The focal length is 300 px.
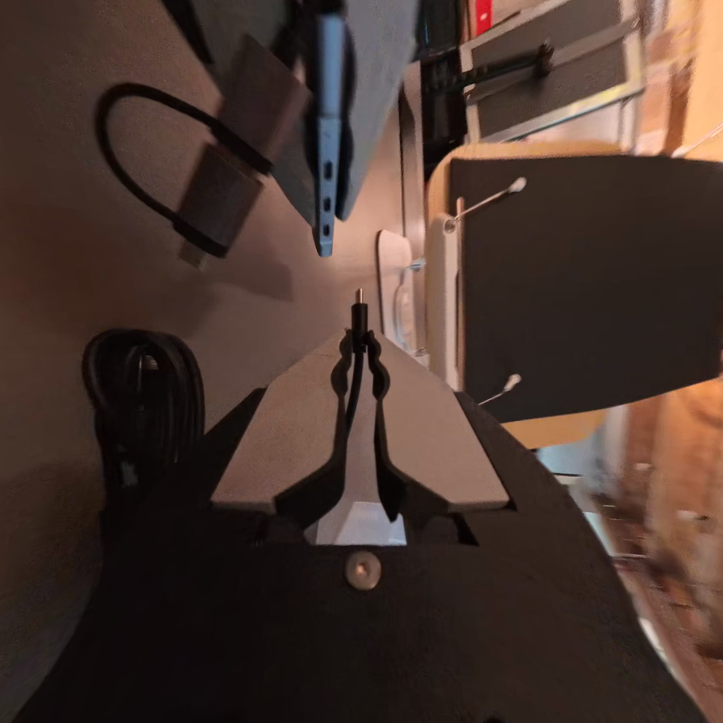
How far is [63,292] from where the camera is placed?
9.9 centimetres

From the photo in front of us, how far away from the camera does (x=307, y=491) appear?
0.219ft

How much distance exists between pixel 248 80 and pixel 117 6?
10.2 cm

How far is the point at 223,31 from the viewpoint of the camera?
77 mm

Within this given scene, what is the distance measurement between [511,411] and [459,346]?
0.112m

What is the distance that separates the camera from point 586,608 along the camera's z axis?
0.049 metres

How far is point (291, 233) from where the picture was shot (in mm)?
212

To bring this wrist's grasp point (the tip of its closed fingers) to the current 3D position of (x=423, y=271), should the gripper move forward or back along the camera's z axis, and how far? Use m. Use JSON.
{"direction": "forward", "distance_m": 0.479}

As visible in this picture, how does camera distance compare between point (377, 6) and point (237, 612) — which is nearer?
point (237, 612)

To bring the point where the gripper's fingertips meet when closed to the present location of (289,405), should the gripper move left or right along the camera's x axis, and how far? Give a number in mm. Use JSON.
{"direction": "left", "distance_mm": 21}

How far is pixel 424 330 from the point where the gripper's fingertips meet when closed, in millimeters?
503

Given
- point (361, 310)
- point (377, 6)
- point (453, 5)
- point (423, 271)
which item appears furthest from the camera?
point (423, 271)

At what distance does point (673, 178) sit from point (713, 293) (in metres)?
0.178

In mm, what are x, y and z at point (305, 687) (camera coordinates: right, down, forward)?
(-7, 41, 38)

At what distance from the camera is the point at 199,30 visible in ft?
0.250

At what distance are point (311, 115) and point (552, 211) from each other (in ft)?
1.052

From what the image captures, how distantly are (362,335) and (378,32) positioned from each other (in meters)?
0.100

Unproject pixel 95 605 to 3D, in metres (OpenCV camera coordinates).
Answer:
(-0.043, 0.039, 0.049)

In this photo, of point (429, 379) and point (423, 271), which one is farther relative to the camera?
point (423, 271)

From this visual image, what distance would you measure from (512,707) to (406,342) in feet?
1.465

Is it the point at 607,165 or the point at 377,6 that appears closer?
the point at 377,6

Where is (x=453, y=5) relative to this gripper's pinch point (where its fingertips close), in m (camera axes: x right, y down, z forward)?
(0.118, -0.441, 0.236)

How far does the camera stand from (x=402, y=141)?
0.475 metres

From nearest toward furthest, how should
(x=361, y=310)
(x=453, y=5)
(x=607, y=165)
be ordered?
(x=361, y=310) < (x=607, y=165) < (x=453, y=5)

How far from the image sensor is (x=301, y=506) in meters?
0.067

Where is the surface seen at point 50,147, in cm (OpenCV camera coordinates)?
(-9.8, -6.8, 9.6)

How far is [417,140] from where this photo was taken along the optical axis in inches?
22.54
